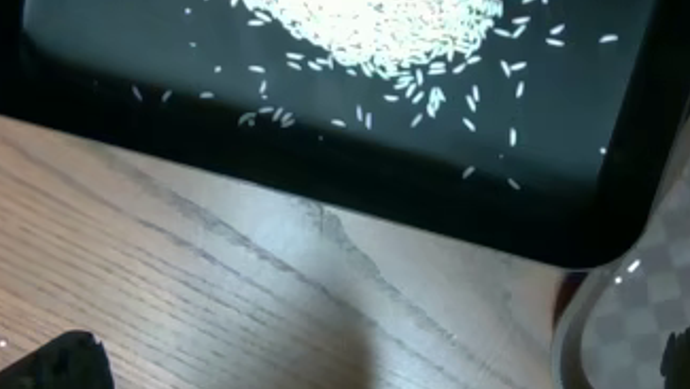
Operator: distance gripper fingertips→the black tray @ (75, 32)?
Robot: Roughly 0.241 meters
